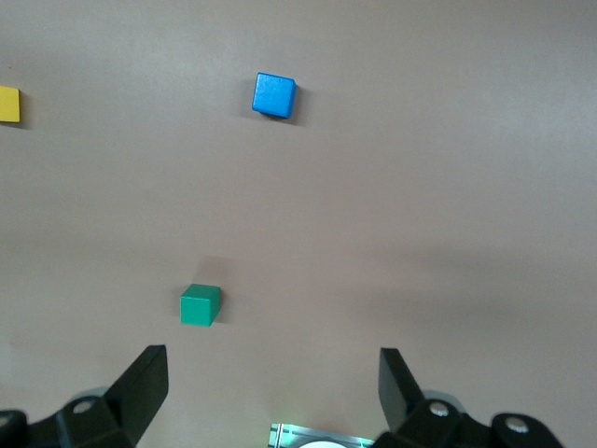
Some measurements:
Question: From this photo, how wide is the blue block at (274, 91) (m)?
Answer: 0.053 metres.

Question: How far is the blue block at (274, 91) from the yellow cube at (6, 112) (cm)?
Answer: 41.4 centimetres.

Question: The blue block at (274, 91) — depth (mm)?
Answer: 482 millimetres.

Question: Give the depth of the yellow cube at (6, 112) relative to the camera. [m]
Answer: 0.541 metres.

